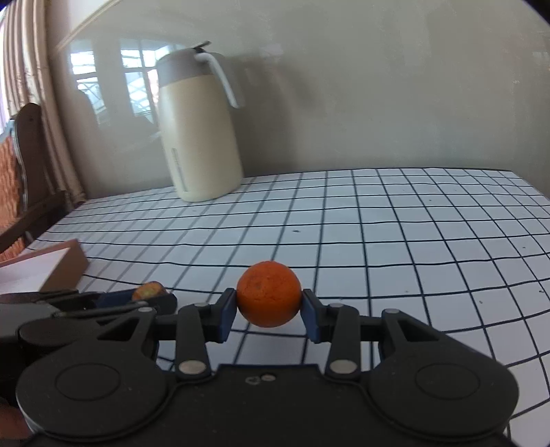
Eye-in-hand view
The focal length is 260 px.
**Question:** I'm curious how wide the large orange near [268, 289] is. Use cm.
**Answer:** About 3.5cm

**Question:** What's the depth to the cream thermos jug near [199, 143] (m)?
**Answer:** About 0.389m

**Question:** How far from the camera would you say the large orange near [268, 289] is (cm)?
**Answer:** About 13.3cm

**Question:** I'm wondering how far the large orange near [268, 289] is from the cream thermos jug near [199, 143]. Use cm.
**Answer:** About 33.2cm

